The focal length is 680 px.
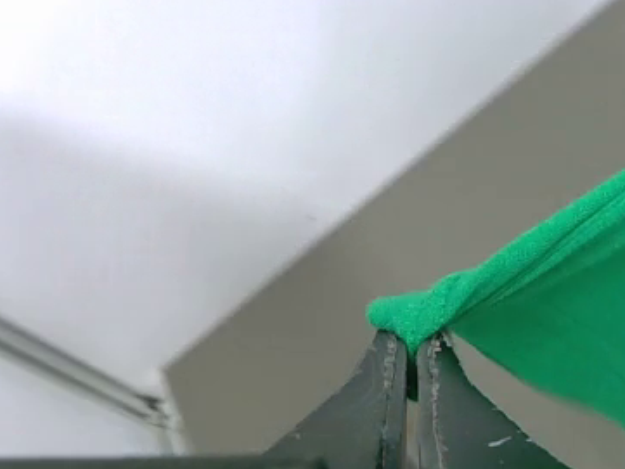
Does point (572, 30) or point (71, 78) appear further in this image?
point (572, 30)

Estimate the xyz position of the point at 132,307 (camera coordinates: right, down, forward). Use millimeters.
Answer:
(-220, 91, 875)

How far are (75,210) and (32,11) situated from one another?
213mm

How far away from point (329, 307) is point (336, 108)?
247mm

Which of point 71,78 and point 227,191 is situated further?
point 227,191

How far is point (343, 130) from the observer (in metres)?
0.854

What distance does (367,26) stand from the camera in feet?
2.587

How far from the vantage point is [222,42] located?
0.732m

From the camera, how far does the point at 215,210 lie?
0.844 meters

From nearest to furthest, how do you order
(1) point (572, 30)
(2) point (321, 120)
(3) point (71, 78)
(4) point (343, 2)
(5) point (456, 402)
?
(5) point (456, 402), (3) point (71, 78), (4) point (343, 2), (2) point (321, 120), (1) point (572, 30)

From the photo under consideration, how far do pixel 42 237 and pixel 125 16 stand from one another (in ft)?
0.848

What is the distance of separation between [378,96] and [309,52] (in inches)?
4.51

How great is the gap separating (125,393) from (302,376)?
0.841 ft

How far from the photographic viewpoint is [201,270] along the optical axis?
0.886 meters

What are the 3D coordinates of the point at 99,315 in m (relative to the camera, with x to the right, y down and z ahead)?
(-0.255, 0.100, 0.861)

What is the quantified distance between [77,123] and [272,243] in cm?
28.9

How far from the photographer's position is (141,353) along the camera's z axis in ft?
3.022

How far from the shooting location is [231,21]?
28.53 inches

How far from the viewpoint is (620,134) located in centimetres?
77.2

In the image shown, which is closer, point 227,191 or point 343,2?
point 343,2

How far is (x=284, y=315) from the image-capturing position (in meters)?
0.891

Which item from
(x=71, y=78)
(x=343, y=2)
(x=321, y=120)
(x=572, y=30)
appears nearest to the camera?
(x=71, y=78)

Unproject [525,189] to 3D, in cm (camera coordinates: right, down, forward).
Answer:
(26.0, -5.5, 80.2)
